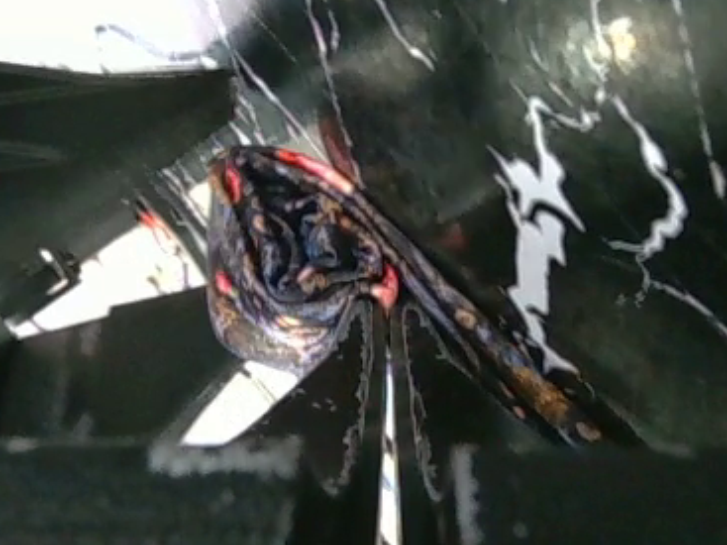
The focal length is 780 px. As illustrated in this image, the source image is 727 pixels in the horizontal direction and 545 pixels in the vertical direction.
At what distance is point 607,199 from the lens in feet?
0.244

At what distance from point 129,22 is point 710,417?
195mm

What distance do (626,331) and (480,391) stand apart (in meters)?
0.019

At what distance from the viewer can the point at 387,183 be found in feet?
0.413

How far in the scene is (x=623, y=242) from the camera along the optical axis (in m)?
0.077

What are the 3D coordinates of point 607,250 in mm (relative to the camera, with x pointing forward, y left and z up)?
(81, -26, 2)

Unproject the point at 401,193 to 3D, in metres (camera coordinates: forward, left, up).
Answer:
(0.123, -0.006, 0.013)

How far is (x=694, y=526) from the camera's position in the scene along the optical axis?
1.26 inches

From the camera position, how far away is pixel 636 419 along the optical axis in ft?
0.340

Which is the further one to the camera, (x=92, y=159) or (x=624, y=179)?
(x=92, y=159)

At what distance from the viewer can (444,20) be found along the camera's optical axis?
0.078 metres

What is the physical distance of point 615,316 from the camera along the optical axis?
8.9cm

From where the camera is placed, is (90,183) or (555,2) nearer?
(555,2)

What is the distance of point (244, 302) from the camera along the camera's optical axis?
0.144 metres

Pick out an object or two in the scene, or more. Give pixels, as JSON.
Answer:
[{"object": "dotted tie", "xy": [288, 256]}]

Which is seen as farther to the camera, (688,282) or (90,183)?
(90,183)

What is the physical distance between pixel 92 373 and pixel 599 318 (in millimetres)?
145
